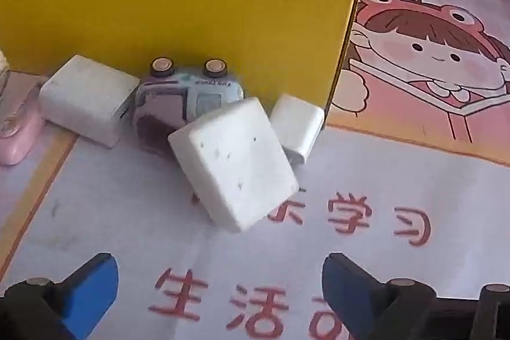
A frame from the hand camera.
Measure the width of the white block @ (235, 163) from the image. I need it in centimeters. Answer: approx. 4.6 cm
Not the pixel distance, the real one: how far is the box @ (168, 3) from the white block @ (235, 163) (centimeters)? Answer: approx. 9.5 cm
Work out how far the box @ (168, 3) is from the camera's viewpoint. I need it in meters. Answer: approx. 0.220 m
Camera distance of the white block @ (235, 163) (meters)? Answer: approx. 0.193 m
